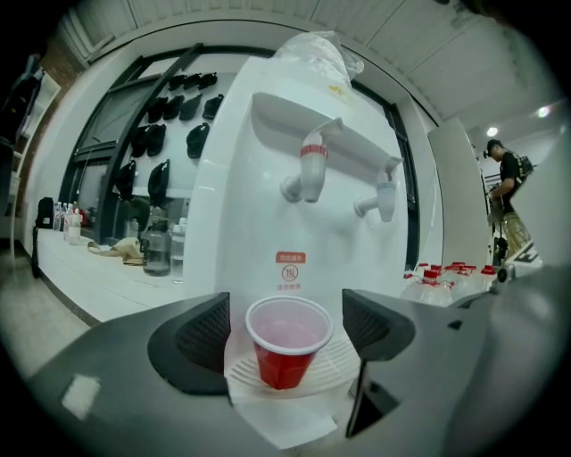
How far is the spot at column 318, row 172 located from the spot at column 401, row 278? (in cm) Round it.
Straight line: 23cm.

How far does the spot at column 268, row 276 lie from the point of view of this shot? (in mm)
Looks like 138mm.

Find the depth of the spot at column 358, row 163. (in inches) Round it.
Estimated at 8in.

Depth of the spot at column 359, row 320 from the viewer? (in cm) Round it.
Maybe 6cm.

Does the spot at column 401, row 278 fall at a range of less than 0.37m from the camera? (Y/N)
Y.

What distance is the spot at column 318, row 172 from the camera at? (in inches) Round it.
It's 4in away.

